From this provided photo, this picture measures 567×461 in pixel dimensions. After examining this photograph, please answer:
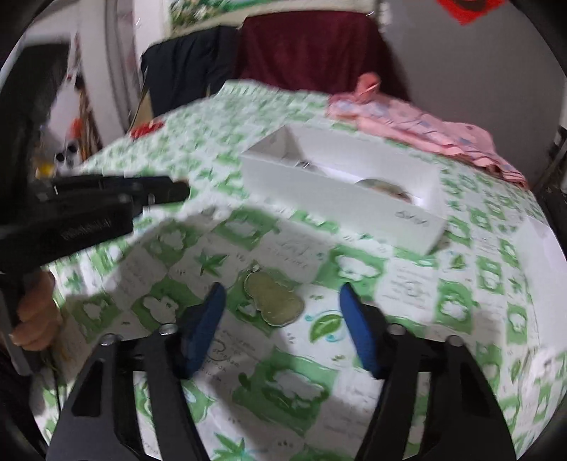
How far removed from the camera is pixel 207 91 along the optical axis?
2.493 feet

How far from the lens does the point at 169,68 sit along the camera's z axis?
66.9cm

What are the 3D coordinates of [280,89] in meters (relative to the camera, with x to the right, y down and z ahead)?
(-0.004, -0.436, 0.562)

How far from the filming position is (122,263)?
15.3cm

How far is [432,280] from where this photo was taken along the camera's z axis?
141mm

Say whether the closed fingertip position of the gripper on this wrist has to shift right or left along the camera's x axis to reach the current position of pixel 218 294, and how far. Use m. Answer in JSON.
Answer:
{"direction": "left", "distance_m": 0.033}

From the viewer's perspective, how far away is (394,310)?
128 millimetres

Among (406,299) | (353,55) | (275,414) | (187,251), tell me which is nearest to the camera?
(275,414)

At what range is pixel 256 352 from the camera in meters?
0.113

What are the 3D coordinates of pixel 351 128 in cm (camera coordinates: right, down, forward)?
(12.3, -18.3, 34.0)

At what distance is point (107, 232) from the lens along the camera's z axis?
0.072 metres

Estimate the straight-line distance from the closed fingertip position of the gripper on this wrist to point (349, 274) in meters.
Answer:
0.052

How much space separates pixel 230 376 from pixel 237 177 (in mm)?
196

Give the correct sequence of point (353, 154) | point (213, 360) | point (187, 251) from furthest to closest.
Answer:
point (353, 154), point (187, 251), point (213, 360)

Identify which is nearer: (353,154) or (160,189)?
(160,189)

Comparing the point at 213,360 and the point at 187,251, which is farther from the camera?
the point at 187,251

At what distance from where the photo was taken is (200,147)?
11.69 inches

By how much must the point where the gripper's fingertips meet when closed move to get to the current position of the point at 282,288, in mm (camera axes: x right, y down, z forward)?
(0, 1, 13)

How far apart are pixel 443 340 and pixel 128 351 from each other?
18.0cm

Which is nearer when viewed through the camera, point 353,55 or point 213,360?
point 213,360

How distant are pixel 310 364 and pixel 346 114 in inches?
16.03

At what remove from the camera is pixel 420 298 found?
0.131m

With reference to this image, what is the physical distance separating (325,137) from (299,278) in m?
0.165

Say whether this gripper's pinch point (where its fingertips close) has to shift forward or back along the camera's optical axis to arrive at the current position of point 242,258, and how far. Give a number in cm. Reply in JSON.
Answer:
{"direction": "forward", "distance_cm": 3.1}

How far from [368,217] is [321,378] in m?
0.122

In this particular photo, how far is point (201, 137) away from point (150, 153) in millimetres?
91

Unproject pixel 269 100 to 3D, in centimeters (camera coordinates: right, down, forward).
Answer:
(-3.1, -33.3, 47.7)
